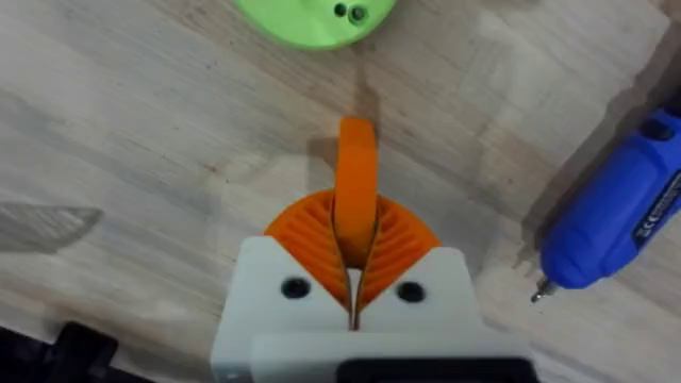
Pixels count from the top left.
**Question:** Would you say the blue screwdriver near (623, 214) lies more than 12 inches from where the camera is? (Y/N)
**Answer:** N

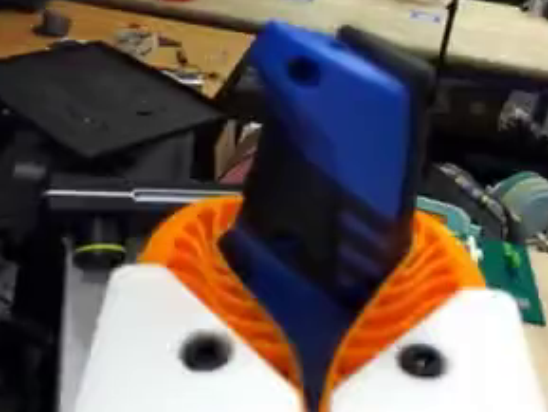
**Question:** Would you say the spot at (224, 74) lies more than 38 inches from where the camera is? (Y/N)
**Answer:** Y

